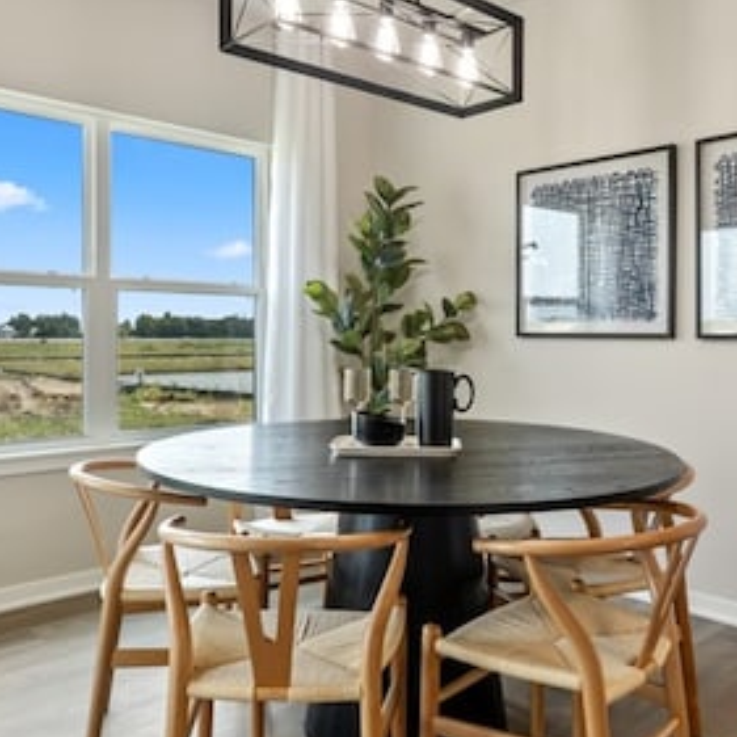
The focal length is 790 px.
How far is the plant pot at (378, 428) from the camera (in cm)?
216.6
